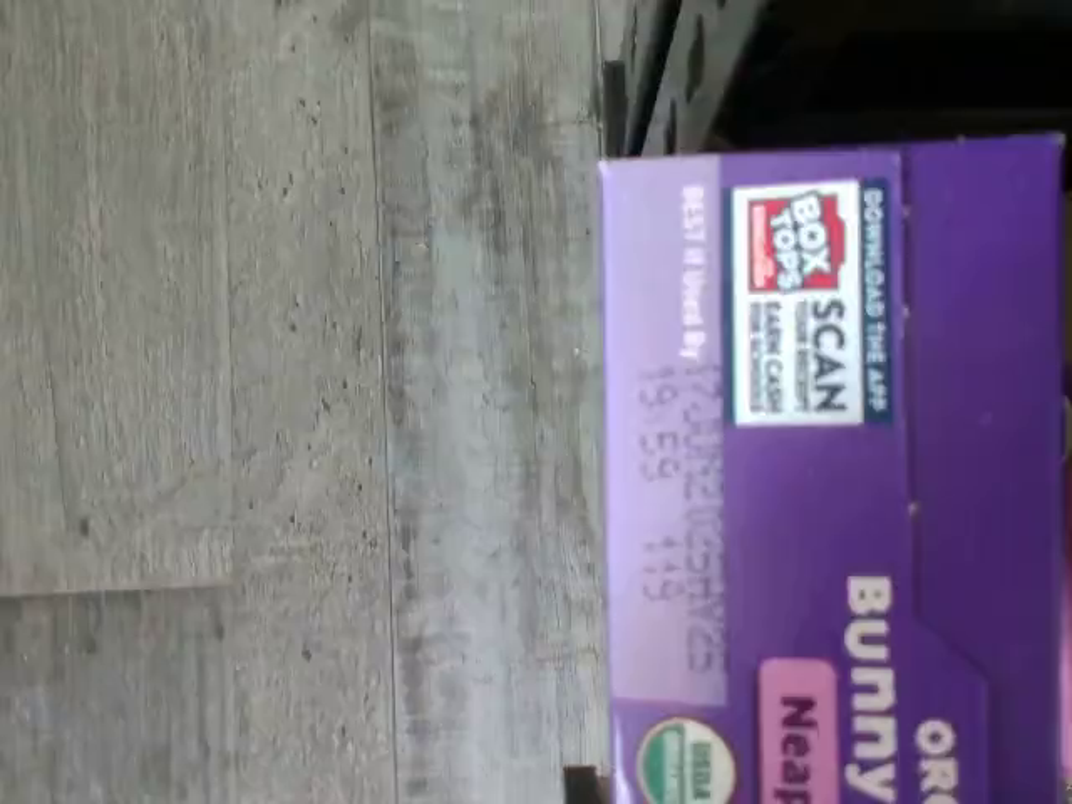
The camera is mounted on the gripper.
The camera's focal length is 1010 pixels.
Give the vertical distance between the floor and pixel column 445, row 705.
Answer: 0.000 m
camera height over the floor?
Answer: 0.375 m
